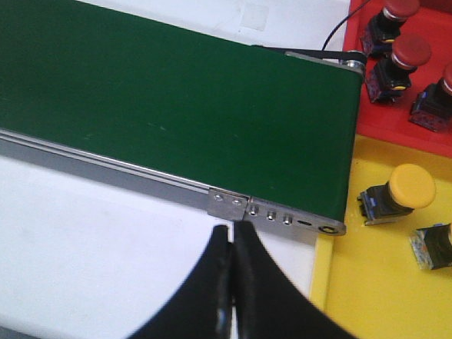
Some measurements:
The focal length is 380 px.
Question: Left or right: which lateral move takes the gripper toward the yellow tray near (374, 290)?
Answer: Right

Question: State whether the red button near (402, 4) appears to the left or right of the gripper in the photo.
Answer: Right

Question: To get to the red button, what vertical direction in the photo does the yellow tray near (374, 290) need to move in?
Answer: Up

